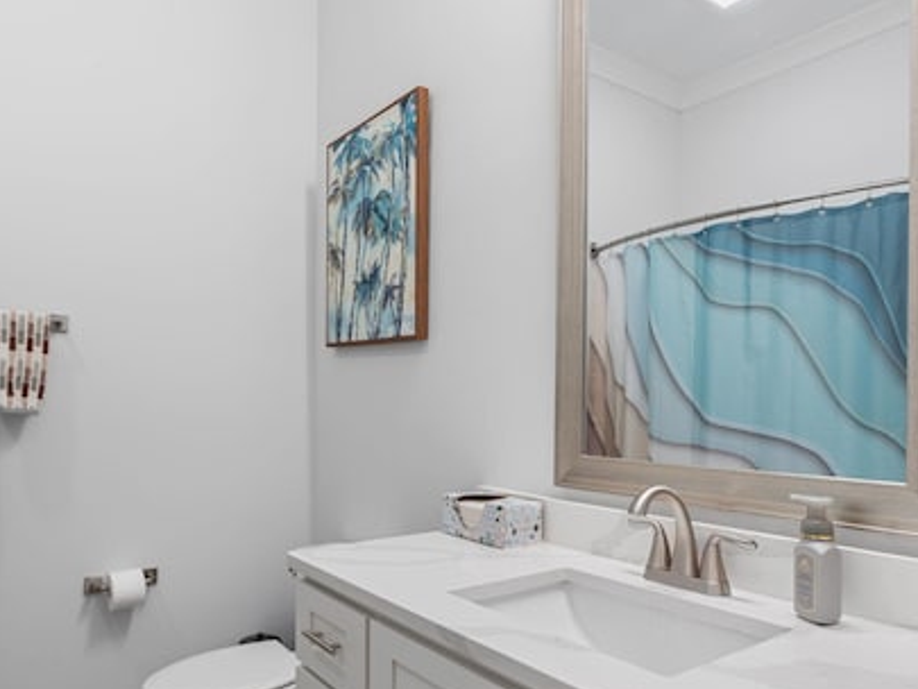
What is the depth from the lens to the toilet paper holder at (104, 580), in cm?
198.8
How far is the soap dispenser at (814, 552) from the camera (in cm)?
89.3
